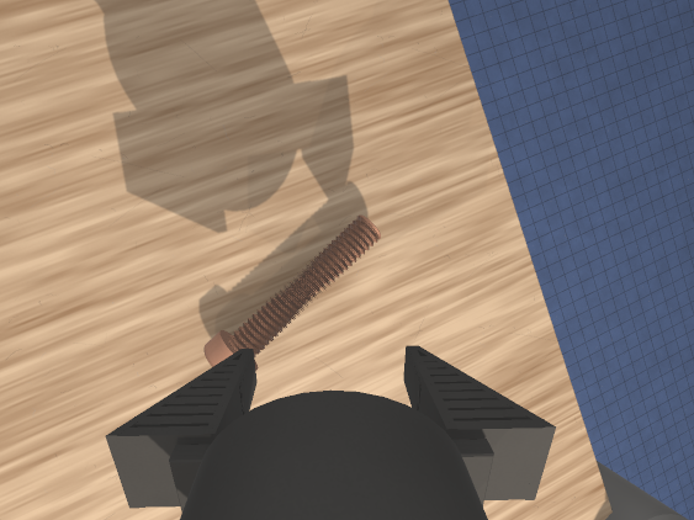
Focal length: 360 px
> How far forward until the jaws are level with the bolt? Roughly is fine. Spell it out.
Fifty-three millimetres.
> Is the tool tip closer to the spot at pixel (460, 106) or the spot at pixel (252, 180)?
The spot at pixel (252, 180).
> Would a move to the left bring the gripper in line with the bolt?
Yes.
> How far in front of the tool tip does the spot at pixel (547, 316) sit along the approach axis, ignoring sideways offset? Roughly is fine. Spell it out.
Ninety-eight millimetres.
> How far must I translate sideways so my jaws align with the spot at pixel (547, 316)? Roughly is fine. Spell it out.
One hundred sixty millimetres right.
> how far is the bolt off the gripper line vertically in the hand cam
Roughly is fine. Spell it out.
Nine millimetres up.
